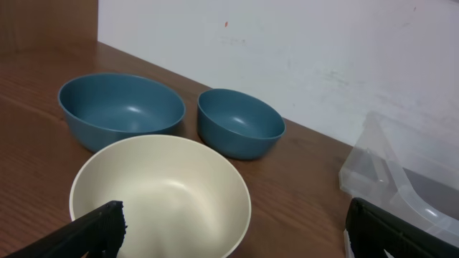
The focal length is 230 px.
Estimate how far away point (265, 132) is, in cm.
46.1
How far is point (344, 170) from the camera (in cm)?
40.5
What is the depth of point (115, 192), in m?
0.26
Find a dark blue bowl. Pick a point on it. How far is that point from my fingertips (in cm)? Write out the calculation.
Where the fingertips would meet: pixel (228, 211), depth ≈ 9.5 cm
Dark blue bowl: pixel (241, 125), depth ≈ 49.2 cm
Forward = object depth - fingertip depth = 49.2 - 9.5 = 39.7 cm
Right of the fingertips ≈ 2.2 cm
Down from the fingertips ≈ -4.2 cm
Straight-line distance = √(forward² + right² + down²) = √(39.7² + 2.2² + (-4.2)²) = 40.0 cm
